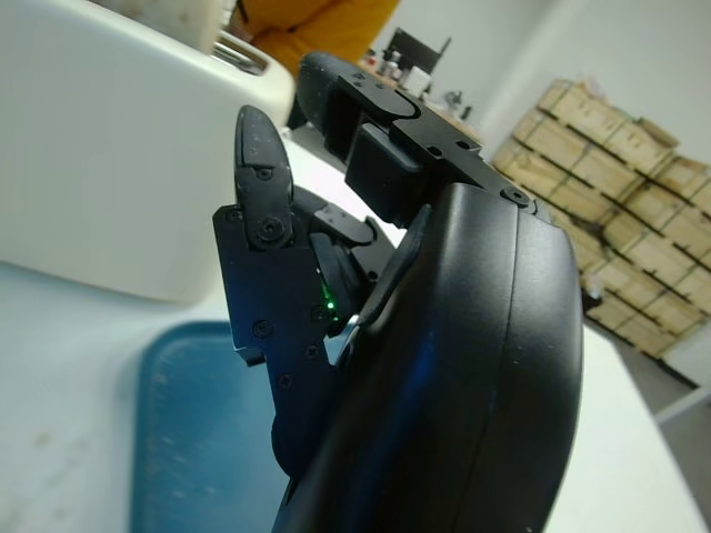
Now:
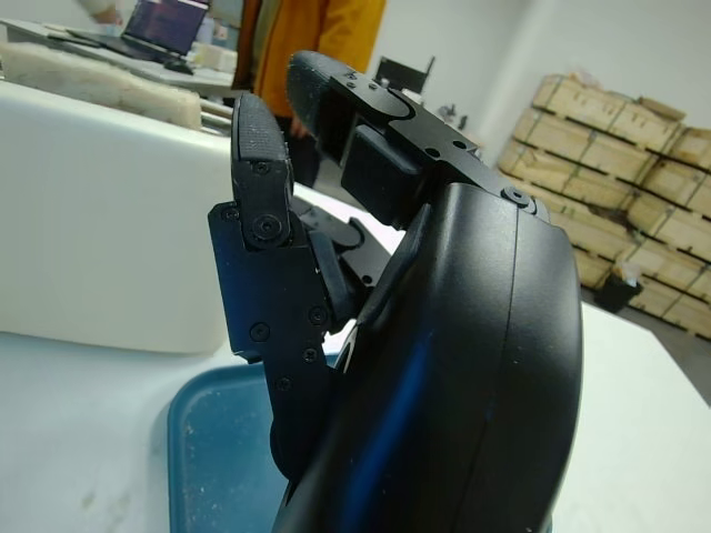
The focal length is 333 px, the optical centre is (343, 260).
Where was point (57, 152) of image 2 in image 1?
[47, 52]
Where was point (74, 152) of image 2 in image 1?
[68, 55]
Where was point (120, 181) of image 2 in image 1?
[116, 98]
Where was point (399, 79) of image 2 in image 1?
[411, 55]
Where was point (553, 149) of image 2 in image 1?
[548, 154]
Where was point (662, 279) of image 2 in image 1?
[622, 296]
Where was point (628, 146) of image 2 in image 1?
[619, 163]
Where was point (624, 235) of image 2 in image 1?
[597, 250]
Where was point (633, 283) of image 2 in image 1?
[595, 296]
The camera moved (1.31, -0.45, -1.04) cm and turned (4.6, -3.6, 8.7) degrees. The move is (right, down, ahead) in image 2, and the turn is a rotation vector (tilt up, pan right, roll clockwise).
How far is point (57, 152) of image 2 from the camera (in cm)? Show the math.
Same point in image 1: (47, 52)
Lens distortion: too large to triangulate
Estimated depth ≈ 16.4 cm
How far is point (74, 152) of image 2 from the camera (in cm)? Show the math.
Same point in image 1: (68, 55)
Lens distortion: too large to triangulate
Estimated depth ≈ 16.5 cm
